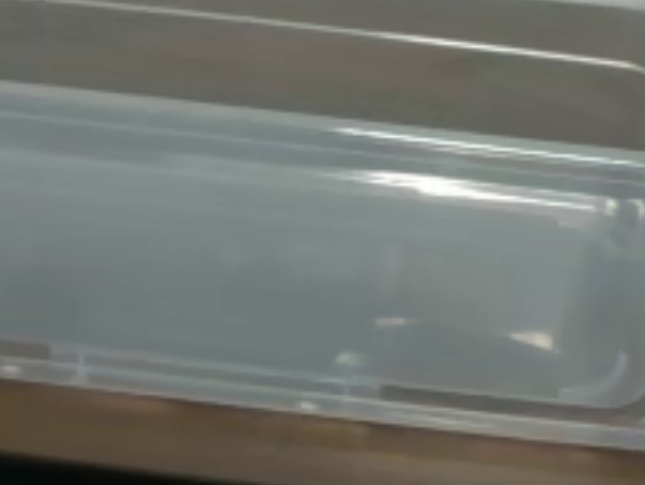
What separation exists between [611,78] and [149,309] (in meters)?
0.180

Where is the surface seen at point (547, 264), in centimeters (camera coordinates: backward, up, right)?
(-29.9, -0.6, 6.6)

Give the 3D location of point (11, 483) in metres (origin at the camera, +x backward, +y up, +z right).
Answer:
(-0.267, -0.057, -0.073)

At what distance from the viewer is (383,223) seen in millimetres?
301

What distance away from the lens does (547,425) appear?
12.69 inches

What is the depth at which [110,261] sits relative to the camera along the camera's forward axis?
0.329 meters

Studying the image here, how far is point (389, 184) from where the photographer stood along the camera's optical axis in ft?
0.954

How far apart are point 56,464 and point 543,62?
8.55 inches

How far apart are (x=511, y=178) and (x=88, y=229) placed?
0.422 feet

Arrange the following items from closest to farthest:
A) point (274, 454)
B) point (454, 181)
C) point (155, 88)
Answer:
point (454, 181) < point (274, 454) < point (155, 88)

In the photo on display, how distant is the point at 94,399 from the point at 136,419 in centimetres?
1.6

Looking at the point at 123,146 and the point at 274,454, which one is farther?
the point at 274,454

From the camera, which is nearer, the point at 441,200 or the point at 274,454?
the point at 441,200

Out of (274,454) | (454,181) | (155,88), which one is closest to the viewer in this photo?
(454,181)

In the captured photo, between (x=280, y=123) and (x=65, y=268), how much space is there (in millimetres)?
95

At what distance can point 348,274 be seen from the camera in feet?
1.031

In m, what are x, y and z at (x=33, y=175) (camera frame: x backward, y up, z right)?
(-0.313, 0.020, -0.082)

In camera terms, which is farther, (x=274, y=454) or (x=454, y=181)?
(x=274, y=454)

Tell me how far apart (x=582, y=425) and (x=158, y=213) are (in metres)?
0.144

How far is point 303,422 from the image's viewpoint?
0.332 meters

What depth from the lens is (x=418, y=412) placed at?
1.080ft

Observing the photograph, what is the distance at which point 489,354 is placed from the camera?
1.062 ft

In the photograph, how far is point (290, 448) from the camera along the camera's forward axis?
1.061ft
